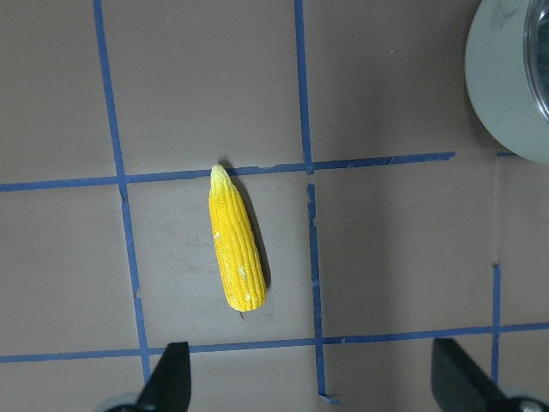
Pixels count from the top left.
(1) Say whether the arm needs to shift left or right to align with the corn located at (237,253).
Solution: Should be left.
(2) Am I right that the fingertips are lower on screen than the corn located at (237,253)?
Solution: Yes.
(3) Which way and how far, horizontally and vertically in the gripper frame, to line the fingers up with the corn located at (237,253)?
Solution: Go 0.062 m left and 0.036 m down.
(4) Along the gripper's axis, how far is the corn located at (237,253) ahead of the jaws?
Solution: 0.333 m in the pointing direction.
